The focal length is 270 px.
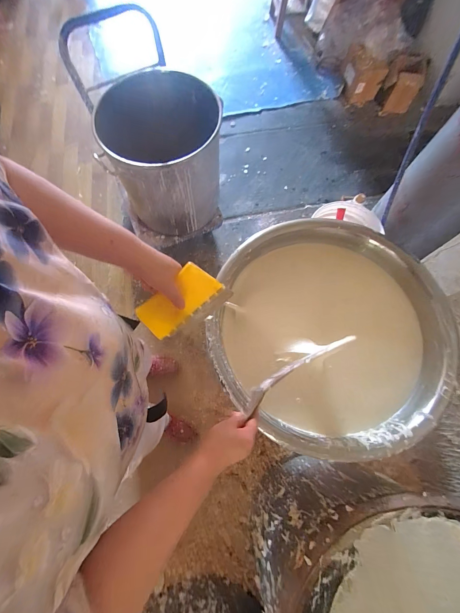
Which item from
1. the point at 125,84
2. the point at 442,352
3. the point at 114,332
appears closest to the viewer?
the point at 114,332

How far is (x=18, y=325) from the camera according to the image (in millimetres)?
195

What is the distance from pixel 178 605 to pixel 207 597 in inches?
3.85

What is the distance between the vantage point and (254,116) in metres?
1.664

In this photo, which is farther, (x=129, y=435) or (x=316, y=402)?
(x=316, y=402)

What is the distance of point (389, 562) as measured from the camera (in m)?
0.480

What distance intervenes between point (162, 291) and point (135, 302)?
1009 mm

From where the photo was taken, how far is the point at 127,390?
336 millimetres

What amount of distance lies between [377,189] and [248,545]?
5.798 feet

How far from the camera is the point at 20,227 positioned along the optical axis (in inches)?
9.16

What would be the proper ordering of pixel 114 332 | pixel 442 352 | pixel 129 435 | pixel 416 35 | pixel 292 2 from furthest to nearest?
1. pixel 292 2
2. pixel 416 35
3. pixel 442 352
4. pixel 129 435
5. pixel 114 332

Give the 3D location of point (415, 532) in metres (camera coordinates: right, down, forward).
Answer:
(0.339, 0.415, 0.497)

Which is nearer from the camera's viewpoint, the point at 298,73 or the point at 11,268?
the point at 11,268

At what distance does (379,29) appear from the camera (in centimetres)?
134.6

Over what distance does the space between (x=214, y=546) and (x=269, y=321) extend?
96.1 cm

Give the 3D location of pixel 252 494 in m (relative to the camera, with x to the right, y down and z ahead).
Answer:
(0.090, 0.778, 1.096)

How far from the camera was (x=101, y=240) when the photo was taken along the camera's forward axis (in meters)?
0.384

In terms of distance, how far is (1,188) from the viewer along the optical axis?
0.236 metres

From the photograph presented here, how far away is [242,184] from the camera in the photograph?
5.238ft

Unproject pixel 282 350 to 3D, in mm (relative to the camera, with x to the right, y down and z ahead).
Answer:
(131, 112, 678)

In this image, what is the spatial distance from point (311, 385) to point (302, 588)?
0.368m

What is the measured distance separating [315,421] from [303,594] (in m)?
0.300

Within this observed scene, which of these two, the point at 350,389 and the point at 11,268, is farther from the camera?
the point at 350,389
